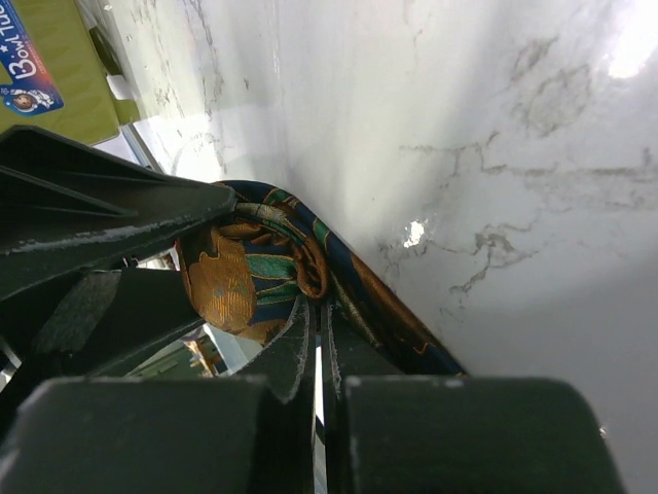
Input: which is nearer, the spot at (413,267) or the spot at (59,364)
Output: spot at (413,267)
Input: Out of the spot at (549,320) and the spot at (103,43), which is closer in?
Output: spot at (549,320)
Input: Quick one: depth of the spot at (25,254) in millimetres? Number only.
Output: 112
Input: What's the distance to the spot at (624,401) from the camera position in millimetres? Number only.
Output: 67
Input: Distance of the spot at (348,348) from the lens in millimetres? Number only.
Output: 93
